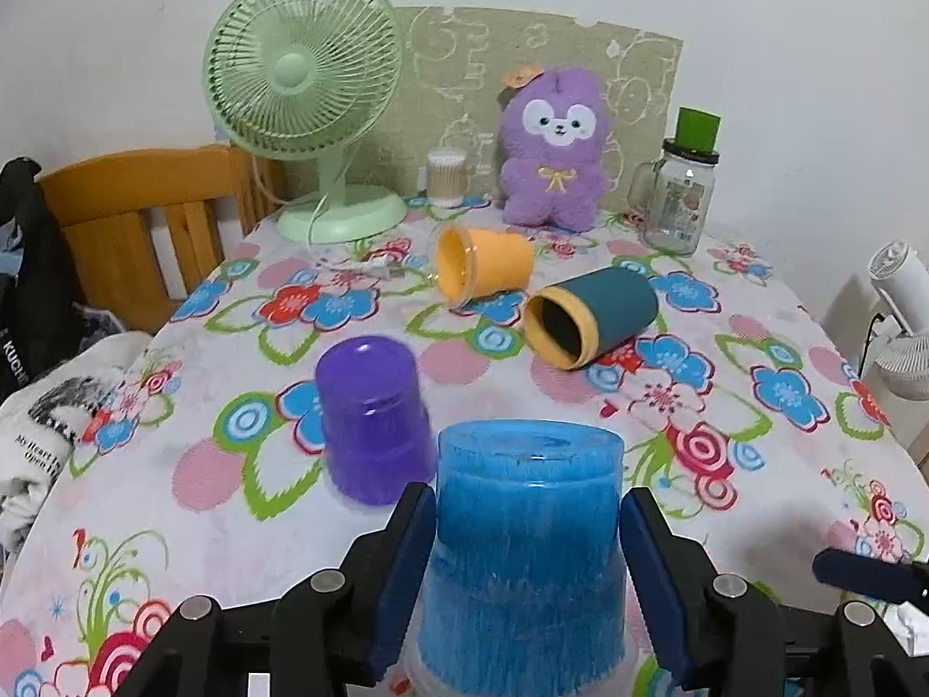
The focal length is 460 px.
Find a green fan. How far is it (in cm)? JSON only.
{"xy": [306, 99], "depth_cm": 35.4}
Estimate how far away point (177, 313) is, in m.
0.367
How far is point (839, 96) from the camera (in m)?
0.513
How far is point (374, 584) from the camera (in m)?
0.074
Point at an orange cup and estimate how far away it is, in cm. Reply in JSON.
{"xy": [482, 264], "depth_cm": 37.7}
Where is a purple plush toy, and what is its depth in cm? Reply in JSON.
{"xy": [557, 151], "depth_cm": 51.3}
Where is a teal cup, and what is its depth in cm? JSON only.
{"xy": [591, 316], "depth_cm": 32.6}
